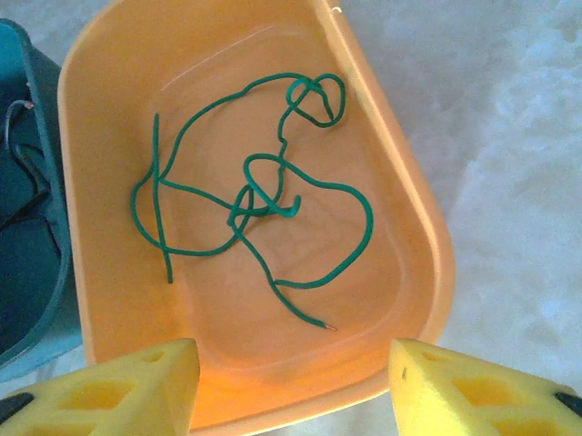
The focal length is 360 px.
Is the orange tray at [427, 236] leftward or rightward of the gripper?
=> Going by the photo, right.
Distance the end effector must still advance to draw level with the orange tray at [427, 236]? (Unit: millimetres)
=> Around 42 mm forward.
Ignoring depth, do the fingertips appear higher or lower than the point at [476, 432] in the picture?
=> The fingertips are higher in the picture.
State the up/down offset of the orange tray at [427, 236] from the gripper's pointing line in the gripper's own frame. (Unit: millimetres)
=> Roughly 13 mm up.
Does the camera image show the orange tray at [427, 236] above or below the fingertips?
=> The orange tray at [427, 236] appears above the fingertips in the camera image.
